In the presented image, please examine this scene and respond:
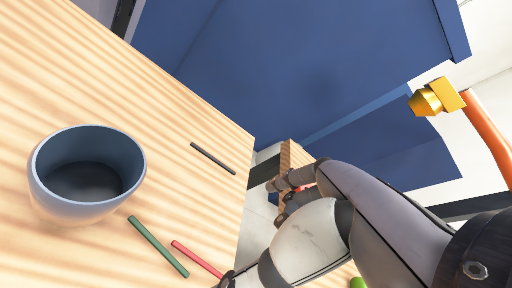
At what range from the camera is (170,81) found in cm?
45.4

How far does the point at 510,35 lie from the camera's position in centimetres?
206.6

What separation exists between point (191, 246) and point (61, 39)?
0.426 metres

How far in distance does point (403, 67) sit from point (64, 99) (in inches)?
58.25

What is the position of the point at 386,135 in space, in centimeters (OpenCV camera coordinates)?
(79.4, -5.2, 113.0)

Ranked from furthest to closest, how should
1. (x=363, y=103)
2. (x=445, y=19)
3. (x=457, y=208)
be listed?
1. (x=363, y=103)
2. (x=445, y=19)
3. (x=457, y=208)

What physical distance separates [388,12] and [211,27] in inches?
36.41

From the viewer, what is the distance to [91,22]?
1.245 feet

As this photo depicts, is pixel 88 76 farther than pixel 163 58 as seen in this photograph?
No

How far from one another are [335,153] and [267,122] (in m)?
0.571

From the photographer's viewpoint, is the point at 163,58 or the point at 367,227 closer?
the point at 367,227

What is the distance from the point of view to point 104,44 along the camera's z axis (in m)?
0.377

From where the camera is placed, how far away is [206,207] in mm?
370

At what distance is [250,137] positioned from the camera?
1.889 feet

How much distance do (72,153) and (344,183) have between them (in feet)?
1.036

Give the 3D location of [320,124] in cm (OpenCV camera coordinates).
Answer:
(51.5, -15.6, 148.2)

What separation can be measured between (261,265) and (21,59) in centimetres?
43.7

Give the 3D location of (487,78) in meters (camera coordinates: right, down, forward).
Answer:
(3.002, -0.850, 2.408)

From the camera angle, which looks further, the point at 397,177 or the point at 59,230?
the point at 397,177

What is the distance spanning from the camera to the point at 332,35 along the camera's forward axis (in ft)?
3.359

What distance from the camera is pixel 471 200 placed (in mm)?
740

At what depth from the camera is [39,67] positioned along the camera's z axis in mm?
285

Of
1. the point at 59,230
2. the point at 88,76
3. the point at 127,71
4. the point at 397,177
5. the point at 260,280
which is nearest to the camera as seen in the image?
the point at 260,280
